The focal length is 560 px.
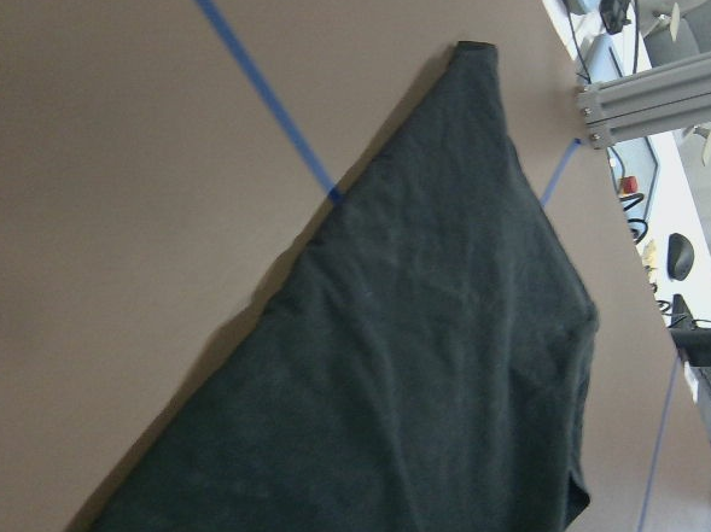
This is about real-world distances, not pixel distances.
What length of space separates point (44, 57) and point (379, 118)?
18.3 centimetres

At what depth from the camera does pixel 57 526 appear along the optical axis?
19.3 cm

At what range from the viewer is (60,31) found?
21.7 centimetres

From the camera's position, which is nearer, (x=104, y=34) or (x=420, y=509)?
(x=104, y=34)

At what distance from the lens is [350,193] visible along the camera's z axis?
1.015 ft

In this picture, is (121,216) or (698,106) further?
(698,106)

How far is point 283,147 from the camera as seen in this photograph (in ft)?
0.935

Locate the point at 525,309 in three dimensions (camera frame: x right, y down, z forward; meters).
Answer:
(0.131, 0.033, 0.431)

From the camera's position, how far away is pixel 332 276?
28.6 cm

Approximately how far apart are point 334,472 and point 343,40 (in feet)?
0.770

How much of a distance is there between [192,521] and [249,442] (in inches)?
1.45

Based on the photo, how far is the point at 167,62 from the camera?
248 mm

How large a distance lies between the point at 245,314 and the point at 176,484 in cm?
7.7

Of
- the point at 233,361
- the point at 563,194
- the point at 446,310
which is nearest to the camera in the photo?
the point at 233,361

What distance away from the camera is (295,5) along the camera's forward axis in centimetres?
30.1

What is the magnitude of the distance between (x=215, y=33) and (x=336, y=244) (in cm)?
11.6

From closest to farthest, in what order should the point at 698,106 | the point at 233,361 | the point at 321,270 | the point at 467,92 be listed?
the point at 233,361, the point at 321,270, the point at 467,92, the point at 698,106

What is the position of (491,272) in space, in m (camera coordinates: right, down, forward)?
(0.095, 0.004, 0.391)

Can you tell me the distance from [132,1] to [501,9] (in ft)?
1.071

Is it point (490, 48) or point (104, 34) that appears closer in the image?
point (104, 34)

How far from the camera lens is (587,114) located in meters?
0.570

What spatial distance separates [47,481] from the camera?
0.193 meters

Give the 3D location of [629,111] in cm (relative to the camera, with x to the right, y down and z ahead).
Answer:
(30.9, -17.4, 63.7)
